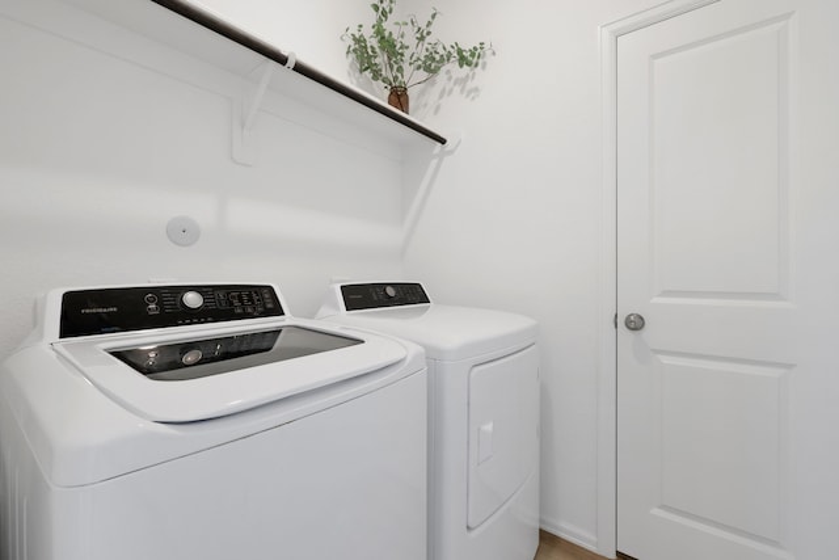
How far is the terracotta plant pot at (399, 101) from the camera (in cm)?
182.9
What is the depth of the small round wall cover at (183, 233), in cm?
121.4
